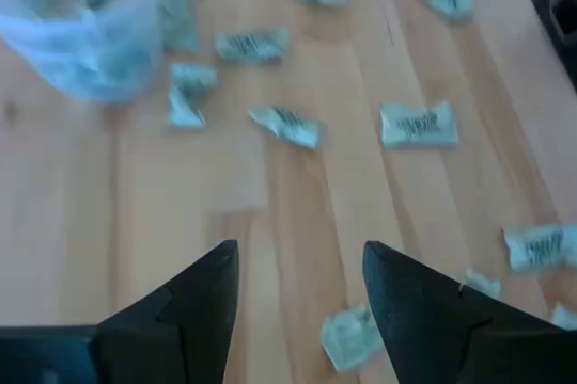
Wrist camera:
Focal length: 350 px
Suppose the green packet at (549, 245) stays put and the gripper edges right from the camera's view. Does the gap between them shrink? Yes.
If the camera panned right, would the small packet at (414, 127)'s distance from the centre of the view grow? No.
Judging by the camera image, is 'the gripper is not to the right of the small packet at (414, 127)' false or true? True.
